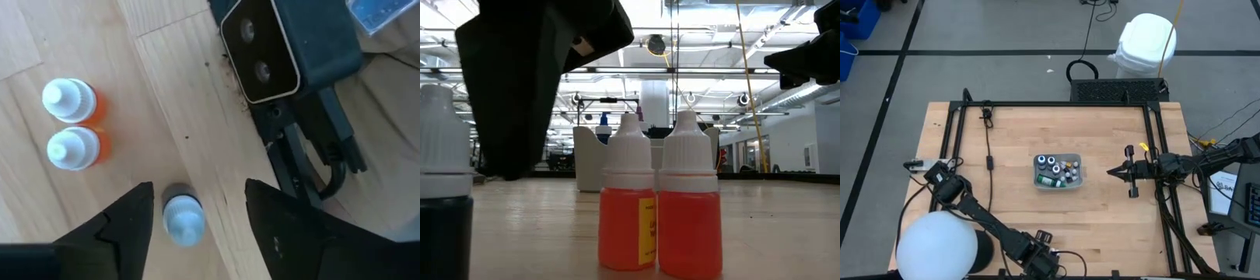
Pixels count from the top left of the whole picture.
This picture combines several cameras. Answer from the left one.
[request] What distance is the dark bottle @ (182, 218) from the robot's fingertips? No need to be exact.
[reply] ~2 centimeters
